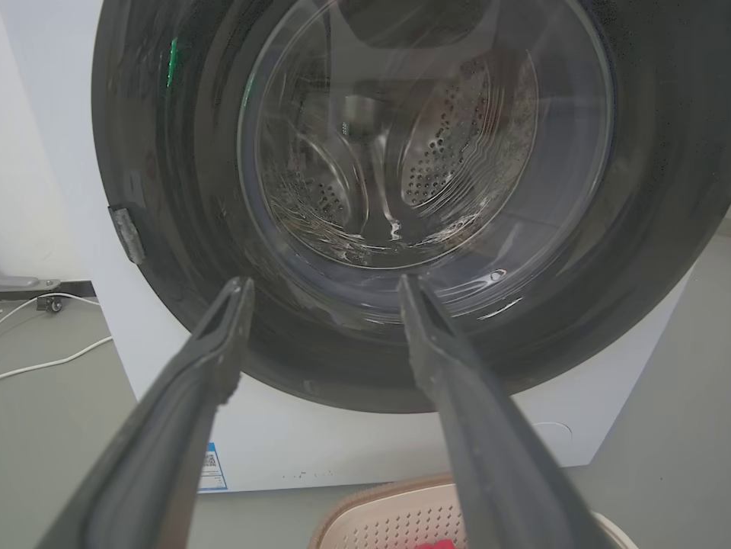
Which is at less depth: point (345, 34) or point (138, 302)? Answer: point (345, 34)
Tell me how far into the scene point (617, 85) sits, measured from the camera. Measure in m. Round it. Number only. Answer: 0.28
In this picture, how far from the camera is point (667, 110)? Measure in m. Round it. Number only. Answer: 0.28
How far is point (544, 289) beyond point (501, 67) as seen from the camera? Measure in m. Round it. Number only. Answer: 0.06
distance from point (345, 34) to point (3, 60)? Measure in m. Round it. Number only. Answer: 0.86
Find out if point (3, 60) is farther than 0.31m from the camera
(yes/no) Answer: yes
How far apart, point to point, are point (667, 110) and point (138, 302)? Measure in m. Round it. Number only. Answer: 0.47
